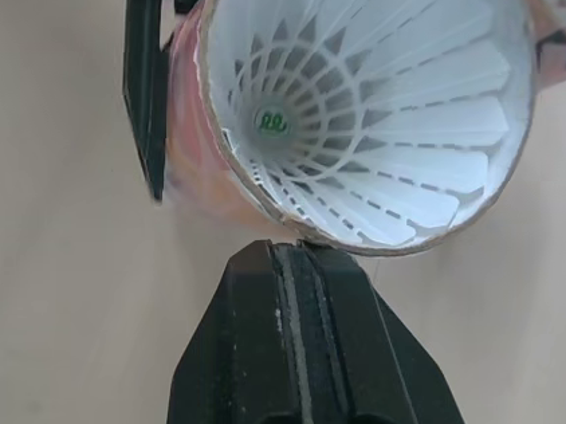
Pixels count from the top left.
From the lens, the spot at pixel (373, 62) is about 0.152 m away.
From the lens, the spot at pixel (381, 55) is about 0.149 m away.
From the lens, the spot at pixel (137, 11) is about 0.170 m away.
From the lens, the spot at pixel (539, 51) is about 0.216 m away.
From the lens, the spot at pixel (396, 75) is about 0.149 m away.
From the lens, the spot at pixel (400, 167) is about 0.141 m away.
